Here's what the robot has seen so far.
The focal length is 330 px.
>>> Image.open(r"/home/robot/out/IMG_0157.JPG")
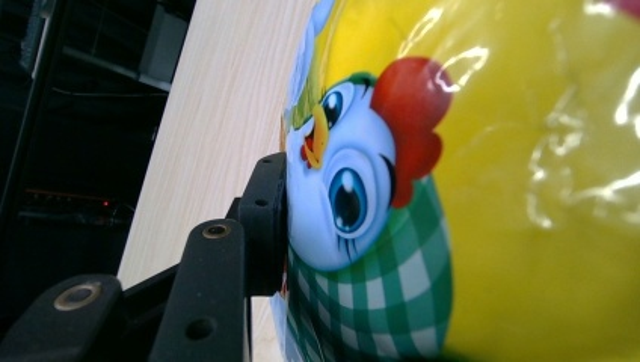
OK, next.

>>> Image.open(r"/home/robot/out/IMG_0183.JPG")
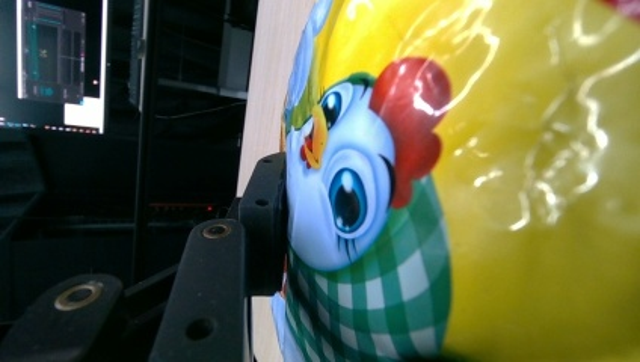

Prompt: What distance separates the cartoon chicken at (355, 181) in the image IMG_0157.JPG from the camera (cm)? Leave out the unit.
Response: 6.7

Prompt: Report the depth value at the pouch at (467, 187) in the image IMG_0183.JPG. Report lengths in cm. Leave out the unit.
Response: 5.1

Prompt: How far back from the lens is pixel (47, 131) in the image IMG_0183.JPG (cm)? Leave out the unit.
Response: 155.5

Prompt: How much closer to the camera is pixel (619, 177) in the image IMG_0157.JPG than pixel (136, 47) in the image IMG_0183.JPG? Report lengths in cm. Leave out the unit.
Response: 143.3

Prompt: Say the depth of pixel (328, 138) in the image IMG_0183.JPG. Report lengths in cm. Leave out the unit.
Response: 7.3

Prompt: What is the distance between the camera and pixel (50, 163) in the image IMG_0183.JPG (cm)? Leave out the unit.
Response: 172.1

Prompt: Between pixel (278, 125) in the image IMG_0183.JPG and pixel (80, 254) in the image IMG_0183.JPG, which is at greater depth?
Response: pixel (80, 254) in the image IMG_0183.JPG

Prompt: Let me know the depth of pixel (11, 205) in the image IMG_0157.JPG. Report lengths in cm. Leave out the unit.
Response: 118.3

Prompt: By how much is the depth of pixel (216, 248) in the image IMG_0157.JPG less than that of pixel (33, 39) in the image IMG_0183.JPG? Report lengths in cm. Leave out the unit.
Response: 139.9

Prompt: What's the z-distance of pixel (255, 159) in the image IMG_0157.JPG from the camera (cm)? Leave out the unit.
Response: 28.8

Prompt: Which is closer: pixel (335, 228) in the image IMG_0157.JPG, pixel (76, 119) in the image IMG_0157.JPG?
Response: pixel (335, 228) in the image IMG_0157.JPG

